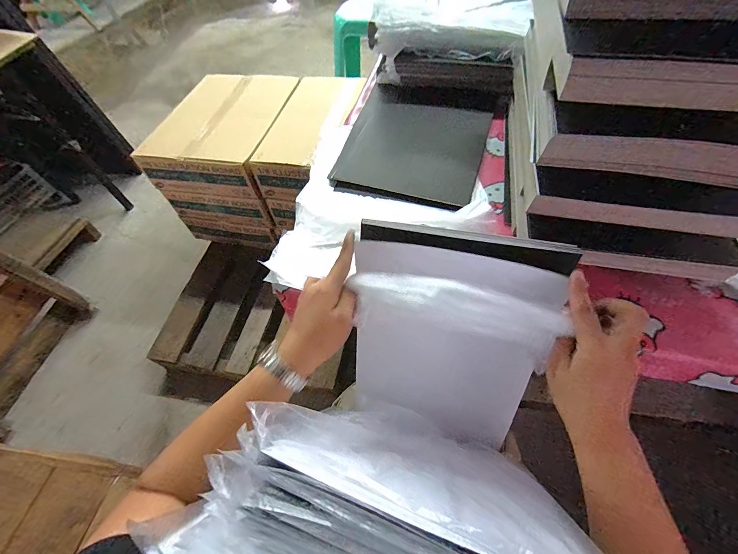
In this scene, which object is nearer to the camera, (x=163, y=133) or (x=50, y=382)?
(x=163, y=133)

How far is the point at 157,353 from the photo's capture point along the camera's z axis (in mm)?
1125

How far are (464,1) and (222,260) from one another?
44.25 inches

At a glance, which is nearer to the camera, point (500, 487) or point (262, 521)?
point (262, 521)

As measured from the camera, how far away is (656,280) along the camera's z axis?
0.453 meters

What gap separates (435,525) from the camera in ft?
0.745

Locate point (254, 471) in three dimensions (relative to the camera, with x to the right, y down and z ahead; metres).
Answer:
(-0.089, 0.150, 0.252)

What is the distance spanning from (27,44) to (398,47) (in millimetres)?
1347

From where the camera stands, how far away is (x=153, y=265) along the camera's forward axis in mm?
1497

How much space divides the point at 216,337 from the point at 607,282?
3.638 feet

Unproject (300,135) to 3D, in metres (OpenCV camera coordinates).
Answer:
(-0.225, -0.464, 1.070)

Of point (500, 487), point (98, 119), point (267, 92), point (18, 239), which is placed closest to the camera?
point (500, 487)

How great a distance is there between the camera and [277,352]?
0.362m

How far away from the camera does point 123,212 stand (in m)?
1.655

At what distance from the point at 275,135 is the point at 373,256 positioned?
0.861 m

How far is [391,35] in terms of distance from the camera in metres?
0.711

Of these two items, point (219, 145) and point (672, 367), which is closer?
point (672, 367)

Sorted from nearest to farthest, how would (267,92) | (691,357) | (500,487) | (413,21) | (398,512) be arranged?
(398,512) < (500,487) < (691,357) < (413,21) < (267,92)

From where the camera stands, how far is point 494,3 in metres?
0.749

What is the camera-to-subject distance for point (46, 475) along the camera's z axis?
2.049 feet

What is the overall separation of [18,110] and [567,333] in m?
2.050

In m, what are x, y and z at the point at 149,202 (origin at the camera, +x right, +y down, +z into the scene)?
(-1.092, -0.369, 1.621)

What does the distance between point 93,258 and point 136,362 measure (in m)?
0.605
